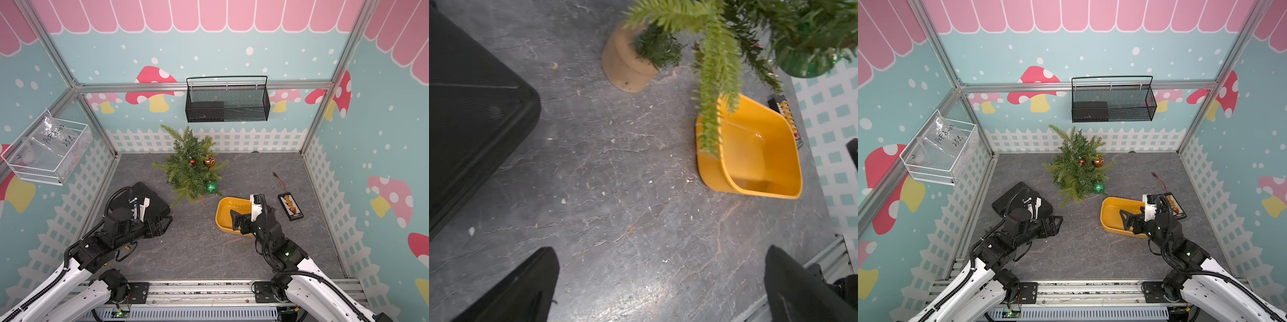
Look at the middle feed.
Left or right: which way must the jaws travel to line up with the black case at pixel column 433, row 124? Left.
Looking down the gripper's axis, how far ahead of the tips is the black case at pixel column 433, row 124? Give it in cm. 7.5 cm.
